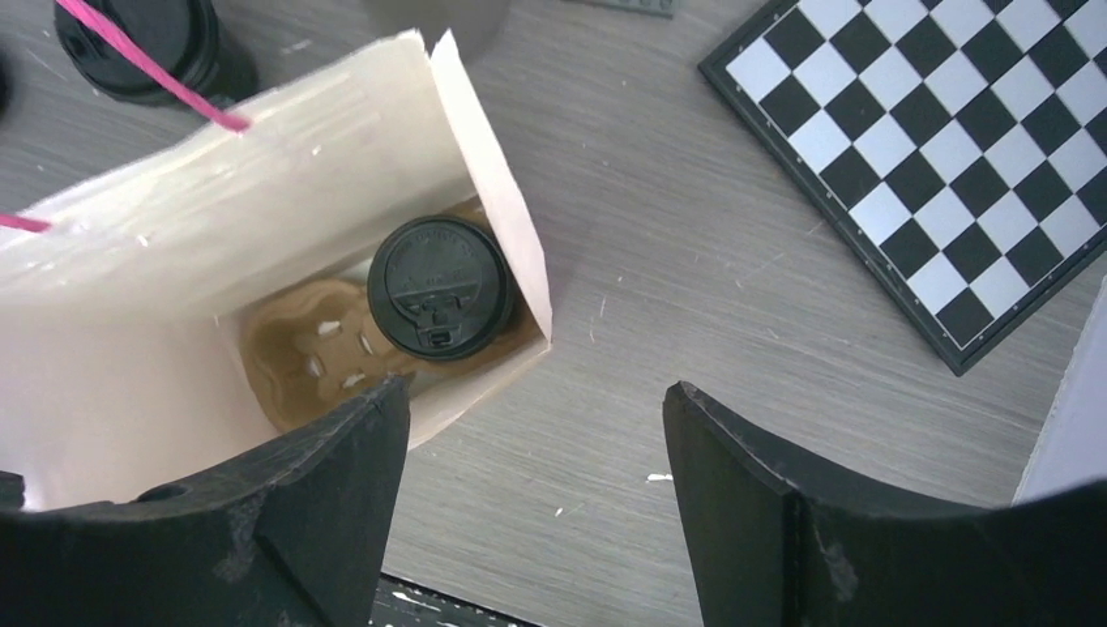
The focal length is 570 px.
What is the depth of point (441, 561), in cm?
46.0
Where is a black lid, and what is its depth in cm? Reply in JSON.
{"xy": [440, 274], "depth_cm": 33.9}
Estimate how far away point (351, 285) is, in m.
0.417
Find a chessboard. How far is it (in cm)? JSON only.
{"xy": [920, 103], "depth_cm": 42.5}
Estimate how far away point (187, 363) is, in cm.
33.6
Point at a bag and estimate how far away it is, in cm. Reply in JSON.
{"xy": [251, 212], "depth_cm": 25.4}
